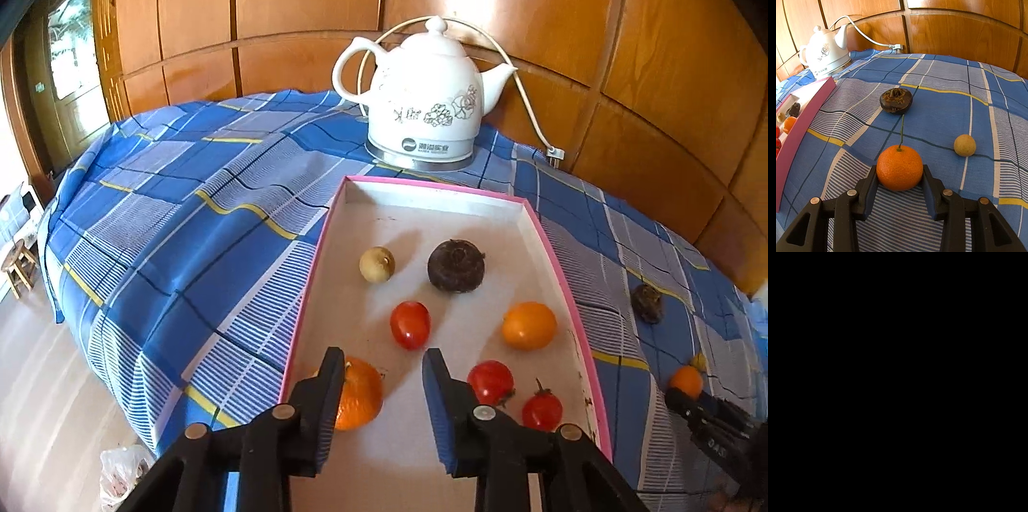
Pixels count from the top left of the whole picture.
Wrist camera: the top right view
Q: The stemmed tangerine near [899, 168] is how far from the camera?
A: It's about 9.3cm away.
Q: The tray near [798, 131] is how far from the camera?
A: It's about 15.5cm away.
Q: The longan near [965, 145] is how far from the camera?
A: It's about 11.7cm away.
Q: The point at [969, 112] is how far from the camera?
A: It's about 16.7cm away.
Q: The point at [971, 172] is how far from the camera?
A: It's about 11.0cm away.
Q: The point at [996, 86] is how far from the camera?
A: It's about 21.1cm away.
